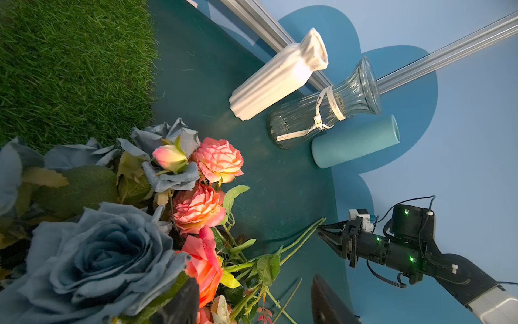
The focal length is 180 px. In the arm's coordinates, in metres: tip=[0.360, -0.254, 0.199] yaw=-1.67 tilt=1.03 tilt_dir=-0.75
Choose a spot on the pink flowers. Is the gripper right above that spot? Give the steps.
Pink flowers: pixel (218, 161)
Spot straight below the gripper: (148, 254)
Offset right in the image ~ 0.041 m
Offset up in the image ~ 0.100 m
Image right, in the arm's axes = (cos(yaw), sin(yaw)) = (cos(-1.67), sin(-1.67)) = (-0.099, -0.995)
Image up, in the arm's axes = (-sin(yaw), cos(yaw)) = (0.995, -0.099)
Move = offset right * image right + offset up * image up = 0.041 * (-0.099, -0.995) + 0.100 * (0.995, -0.099) = (0.095, -0.051) m
Goal = tip + move = (0.360, -0.254) + (0.095, -0.051) = (0.455, -0.305) m
Distance to move = sqrt(0.095**2 + (-0.051)**2) = 0.108 m
Lined up (within 0.02 m)? 0.108 >= 0.02, so no
